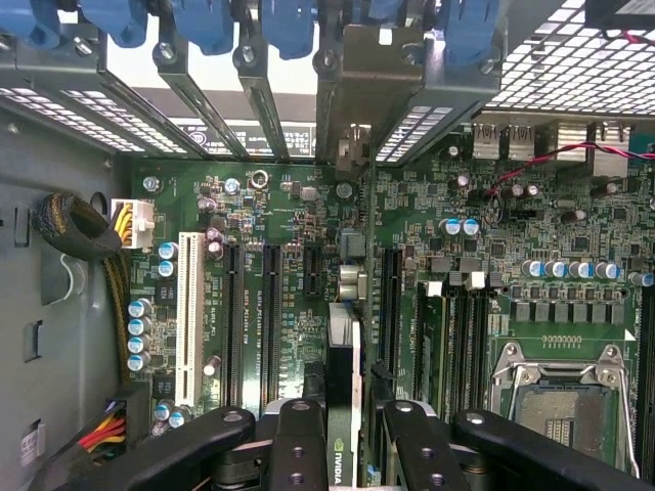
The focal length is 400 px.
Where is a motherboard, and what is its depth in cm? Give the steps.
Location: (492, 296)
Endpoints: (130, 321), (643, 301)
Size in the image = sqrt((643 - 130)^2 + (321 - 301)^2) = 513 px
True size ≈ 27.2 cm
Distance from the camera = focal length * true size / size in the image = 400 * 27.2 / 513 = 21.2 cm
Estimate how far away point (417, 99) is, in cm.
11.1
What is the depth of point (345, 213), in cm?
21.2
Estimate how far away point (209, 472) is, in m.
0.089
